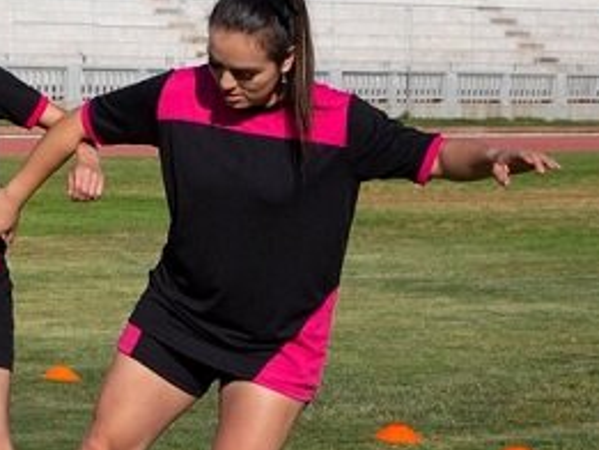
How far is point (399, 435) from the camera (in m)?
10.945
